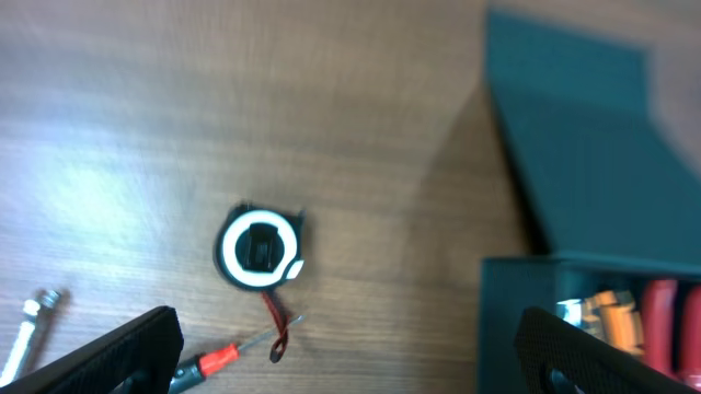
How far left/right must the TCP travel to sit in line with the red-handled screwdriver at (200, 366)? left 9.4cm
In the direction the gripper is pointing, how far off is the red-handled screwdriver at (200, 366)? ~8.3cm
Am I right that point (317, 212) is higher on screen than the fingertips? yes
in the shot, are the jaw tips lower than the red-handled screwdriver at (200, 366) no
